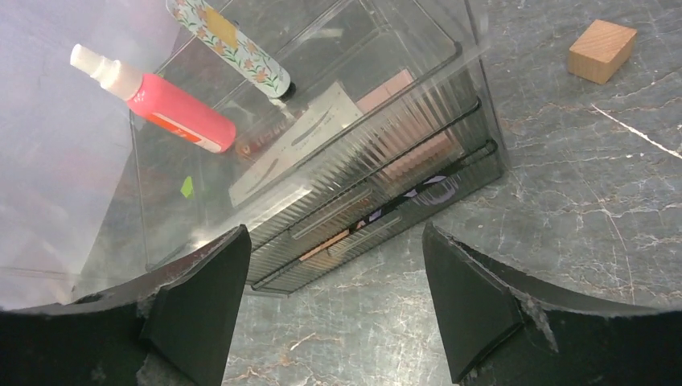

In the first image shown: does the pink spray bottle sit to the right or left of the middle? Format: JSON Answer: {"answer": "left"}
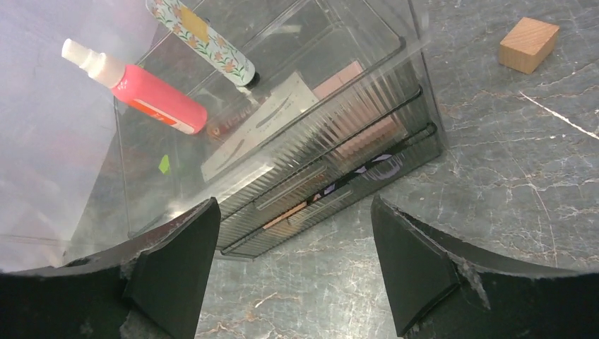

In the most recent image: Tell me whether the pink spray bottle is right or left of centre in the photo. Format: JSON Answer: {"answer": "left"}
